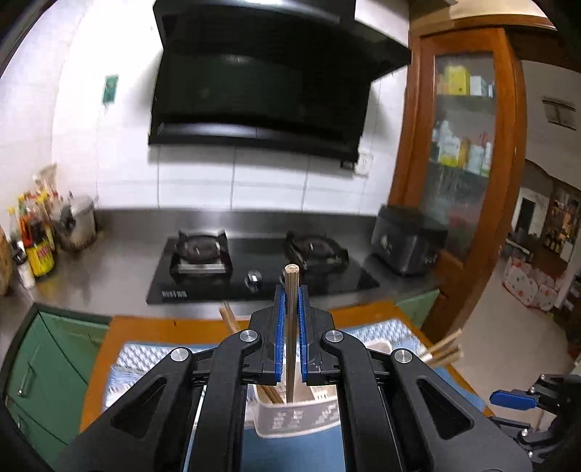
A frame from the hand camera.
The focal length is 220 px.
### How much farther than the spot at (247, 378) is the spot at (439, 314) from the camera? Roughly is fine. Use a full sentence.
The depth gap between the spot at (247, 378) and the farther spot at (439, 314) is 0.78 m.

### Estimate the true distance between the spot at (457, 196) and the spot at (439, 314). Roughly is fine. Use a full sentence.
The segment joining the spot at (457, 196) and the spot at (439, 314) has a length of 0.56 m.

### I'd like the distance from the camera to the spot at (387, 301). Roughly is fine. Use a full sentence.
The distance between the lens and the spot at (387, 301) is 0.63 m.

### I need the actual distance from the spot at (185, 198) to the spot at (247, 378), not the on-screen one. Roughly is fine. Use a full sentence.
As the crow flies, the spot at (185, 198) to the spot at (247, 378) is 0.94 m.

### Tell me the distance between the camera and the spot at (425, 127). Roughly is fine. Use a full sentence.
The spot at (425, 127) lies at roughly 0.93 m from the camera.

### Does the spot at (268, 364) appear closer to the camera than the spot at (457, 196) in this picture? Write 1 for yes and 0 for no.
1

